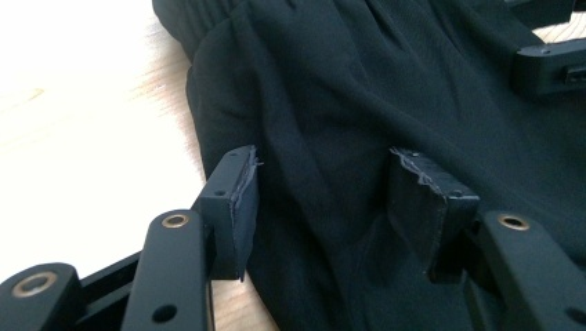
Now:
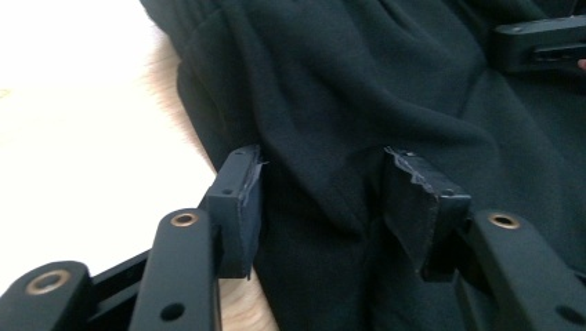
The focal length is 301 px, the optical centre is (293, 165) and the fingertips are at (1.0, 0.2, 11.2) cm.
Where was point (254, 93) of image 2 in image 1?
[259, 96]
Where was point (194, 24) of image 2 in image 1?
[204, 32]
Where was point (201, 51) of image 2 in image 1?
[210, 57]
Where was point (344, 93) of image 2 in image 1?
[344, 95]
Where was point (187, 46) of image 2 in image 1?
[197, 52]
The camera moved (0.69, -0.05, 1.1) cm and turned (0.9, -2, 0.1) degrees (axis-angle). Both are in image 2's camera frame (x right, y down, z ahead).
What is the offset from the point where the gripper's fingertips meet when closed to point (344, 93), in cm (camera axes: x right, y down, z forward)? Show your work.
Match in image 1: (344, 95)
Lens distortion: small, but the parallax is too slight for a reliable depth
Estimated depth ~ 10.7 cm
Right of the camera = (x - centre x) * depth / focal length = (344 - 293) * 10.7 / 301 = 1.8 cm
Down from the camera = (y - centre y) * depth / focal length = (93 - 165) * 10.7 / 301 = -2.6 cm
From the fingertips = (right, down, depth) - fingertips = (1.8, -2.6, 10.7) - (1.0, 0.2, 11.2) = (0.8, -2.8, -0.5) cm
Between the fingers? no
